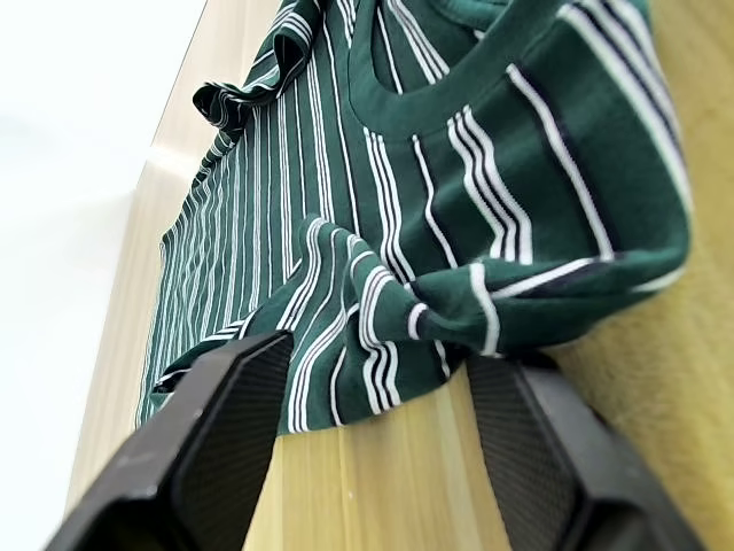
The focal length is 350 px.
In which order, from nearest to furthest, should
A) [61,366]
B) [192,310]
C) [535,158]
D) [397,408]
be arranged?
[535,158] < [397,408] < [192,310] < [61,366]

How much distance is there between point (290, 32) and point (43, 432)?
2.257ft

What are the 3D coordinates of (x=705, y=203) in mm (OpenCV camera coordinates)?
(72, -20, 74)

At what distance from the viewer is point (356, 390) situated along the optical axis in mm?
121

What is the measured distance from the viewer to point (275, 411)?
0.089 m

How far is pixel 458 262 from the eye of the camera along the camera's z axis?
0.347 feet

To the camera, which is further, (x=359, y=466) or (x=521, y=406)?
(x=359, y=466)

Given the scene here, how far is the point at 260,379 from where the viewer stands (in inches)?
3.12

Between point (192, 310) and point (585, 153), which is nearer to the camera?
point (585, 153)

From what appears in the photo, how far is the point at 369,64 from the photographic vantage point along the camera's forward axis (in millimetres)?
158

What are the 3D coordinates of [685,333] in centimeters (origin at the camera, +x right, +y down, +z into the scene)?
(6.6, 0.8, 7.3)

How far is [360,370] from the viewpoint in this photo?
4.45 inches

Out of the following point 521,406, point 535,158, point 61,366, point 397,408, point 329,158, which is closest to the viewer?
point 521,406

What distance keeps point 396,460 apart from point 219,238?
0.249m

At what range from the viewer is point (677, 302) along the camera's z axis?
0.075 m

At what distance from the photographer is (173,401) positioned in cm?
6.3

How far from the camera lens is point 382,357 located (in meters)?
0.104

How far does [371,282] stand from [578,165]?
58mm

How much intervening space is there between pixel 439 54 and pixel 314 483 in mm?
172

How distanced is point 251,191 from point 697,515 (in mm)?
277

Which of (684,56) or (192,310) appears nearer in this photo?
(684,56)

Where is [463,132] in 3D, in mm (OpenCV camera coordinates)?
(28, -51, 108)
